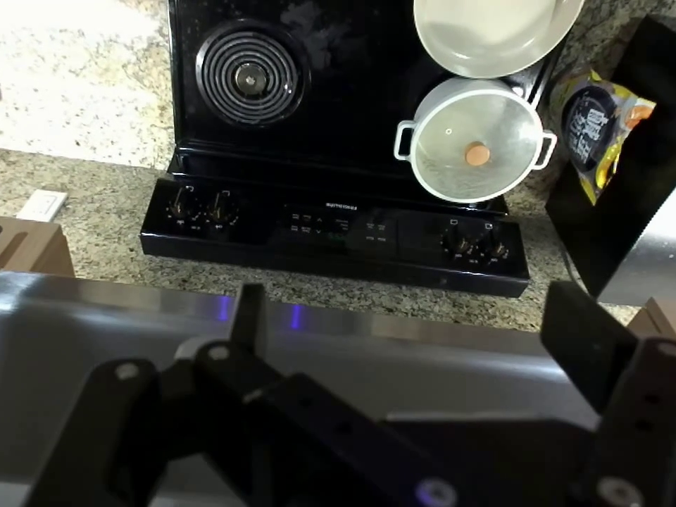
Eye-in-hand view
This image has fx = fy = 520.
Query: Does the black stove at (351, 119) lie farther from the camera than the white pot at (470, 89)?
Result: yes
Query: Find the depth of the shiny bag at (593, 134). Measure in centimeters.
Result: The depth is 94.7 centimeters.
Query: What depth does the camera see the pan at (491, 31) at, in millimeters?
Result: That's 958 millimeters.
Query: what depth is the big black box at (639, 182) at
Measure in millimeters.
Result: Somewhere near 959 millimeters.
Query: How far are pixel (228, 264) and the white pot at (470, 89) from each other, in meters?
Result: They're about 0.556 meters apart.
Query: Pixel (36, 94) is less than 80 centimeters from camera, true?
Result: no
